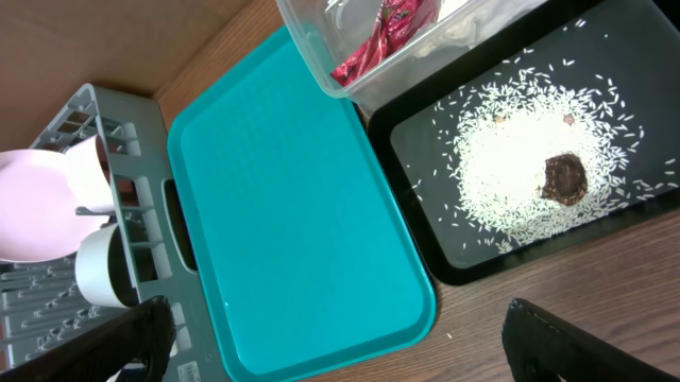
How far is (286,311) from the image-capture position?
1.406 feet

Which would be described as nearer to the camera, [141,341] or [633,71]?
[141,341]

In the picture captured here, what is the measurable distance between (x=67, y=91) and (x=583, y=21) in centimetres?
66.5

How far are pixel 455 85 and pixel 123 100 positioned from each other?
490mm

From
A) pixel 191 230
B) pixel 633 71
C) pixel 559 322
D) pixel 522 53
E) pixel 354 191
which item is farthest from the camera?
pixel 191 230

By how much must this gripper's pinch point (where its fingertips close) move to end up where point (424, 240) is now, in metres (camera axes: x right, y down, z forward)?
(0.088, 0.016, 0.253)

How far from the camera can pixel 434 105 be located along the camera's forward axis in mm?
360

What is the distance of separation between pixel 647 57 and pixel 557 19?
76 millimetres

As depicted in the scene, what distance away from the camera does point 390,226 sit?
1.222 ft

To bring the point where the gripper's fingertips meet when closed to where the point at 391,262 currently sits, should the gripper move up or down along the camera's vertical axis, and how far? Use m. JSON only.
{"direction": "down", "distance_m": 0.043}

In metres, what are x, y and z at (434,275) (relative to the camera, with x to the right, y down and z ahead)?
(0.094, 0.083, 0.333)

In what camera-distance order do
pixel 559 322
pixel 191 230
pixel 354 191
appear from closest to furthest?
pixel 559 322
pixel 354 191
pixel 191 230

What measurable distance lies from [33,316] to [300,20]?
2.163 feet

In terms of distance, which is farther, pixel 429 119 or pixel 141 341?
pixel 429 119

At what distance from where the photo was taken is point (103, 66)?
0.50 metres

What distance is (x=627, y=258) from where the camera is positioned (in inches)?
10.91

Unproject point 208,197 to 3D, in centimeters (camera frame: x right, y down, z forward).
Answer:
(-18.9, 1.2, 50.8)

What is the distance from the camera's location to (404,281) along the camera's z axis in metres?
0.36

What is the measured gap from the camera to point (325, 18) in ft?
1.38

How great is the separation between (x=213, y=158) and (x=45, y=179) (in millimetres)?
278

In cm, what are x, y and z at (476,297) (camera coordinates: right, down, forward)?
(13.4, 10.4, 33.0)

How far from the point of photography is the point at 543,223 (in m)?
0.30

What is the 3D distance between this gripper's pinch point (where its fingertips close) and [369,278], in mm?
294

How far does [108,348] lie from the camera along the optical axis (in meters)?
0.07

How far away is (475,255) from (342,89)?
200 mm

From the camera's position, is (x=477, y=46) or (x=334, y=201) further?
(x=334, y=201)

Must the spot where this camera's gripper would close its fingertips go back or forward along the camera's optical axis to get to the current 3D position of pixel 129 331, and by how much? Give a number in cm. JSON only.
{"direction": "back", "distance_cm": 1.9}
